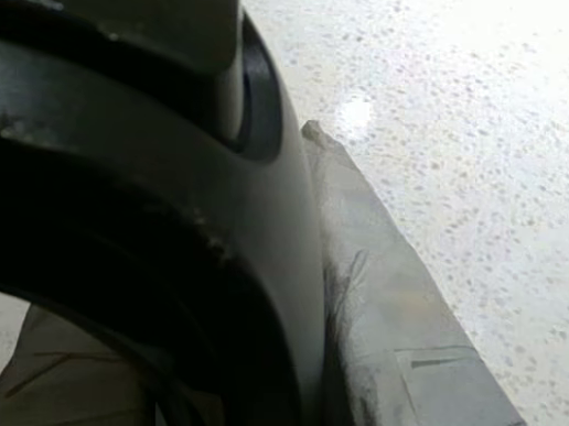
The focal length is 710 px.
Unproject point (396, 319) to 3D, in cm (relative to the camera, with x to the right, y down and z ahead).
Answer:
(1.3, 1.2, 8.6)

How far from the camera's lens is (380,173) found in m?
0.386

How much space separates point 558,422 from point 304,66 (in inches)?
8.86

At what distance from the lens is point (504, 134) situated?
399 mm

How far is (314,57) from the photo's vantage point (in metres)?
0.425

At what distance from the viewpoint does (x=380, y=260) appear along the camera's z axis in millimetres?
94

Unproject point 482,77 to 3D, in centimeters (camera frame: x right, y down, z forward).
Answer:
(10.7, -7.6, 41.7)

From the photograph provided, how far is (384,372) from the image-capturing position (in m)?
0.080

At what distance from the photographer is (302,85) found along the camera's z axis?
41.5 cm

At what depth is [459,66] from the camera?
16.63 inches

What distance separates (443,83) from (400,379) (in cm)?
35.7

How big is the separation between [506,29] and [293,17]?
0.122 m

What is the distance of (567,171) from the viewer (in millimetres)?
386

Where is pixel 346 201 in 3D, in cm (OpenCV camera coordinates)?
(0.8, -0.2, 10.2)

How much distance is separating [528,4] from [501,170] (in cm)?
11.7

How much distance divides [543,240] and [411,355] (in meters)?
0.307

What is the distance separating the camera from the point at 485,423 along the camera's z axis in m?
0.077
